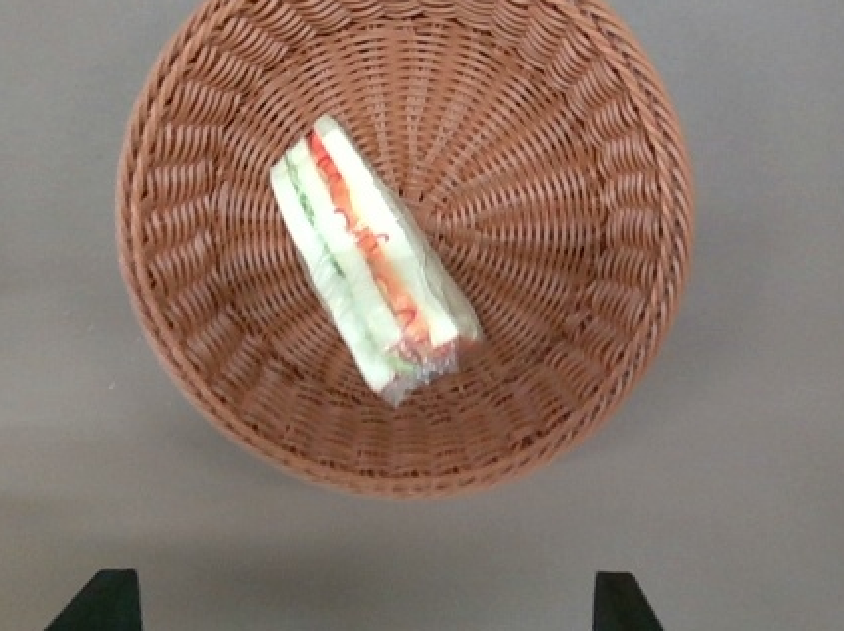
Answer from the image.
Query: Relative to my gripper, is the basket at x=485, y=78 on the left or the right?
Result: right
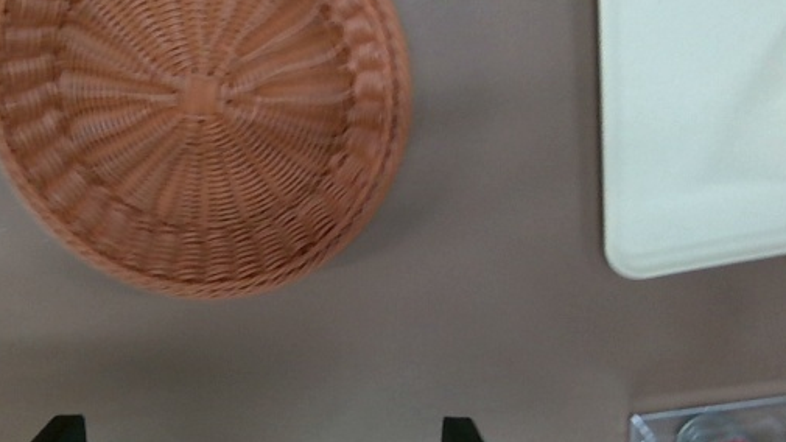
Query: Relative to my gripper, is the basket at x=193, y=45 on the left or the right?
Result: left
